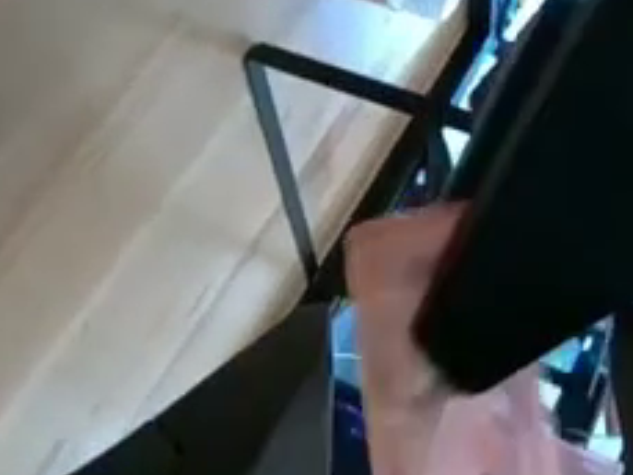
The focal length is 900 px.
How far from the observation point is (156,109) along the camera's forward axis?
345 millimetres

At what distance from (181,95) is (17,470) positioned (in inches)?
6.10

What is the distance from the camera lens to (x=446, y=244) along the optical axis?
11.2 cm

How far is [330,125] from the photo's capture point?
494 millimetres

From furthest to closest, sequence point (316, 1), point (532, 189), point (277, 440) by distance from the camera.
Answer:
point (316, 1) > point (532, 189) > point (277, 440)

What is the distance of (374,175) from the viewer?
23.24 inches

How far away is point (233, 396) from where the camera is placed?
3.19 inches

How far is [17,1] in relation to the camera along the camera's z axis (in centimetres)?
26.3

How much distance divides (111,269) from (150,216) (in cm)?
2.6

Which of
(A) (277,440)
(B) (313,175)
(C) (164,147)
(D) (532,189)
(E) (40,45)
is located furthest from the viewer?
(B) (313,175)

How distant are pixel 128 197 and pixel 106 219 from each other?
1.3 centimetres

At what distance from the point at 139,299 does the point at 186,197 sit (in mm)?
47

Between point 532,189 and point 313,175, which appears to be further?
point 313,175

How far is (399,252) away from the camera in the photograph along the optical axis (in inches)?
4.52

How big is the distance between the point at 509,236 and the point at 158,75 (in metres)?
0.253

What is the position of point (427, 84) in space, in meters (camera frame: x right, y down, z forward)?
(0.079, -0.108, 0.621)

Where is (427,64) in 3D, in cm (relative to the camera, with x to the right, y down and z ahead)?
(7.7, -11.9, 60.6)

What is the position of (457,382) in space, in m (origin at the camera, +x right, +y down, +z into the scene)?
(0.018, 0.018, 0.111)

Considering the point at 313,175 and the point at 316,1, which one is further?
the point at 313,175

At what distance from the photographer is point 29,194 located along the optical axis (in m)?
0.300

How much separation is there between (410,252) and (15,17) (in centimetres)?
19.1

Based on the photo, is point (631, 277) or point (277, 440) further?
point (631, 277)

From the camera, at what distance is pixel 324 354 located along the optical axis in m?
0.092
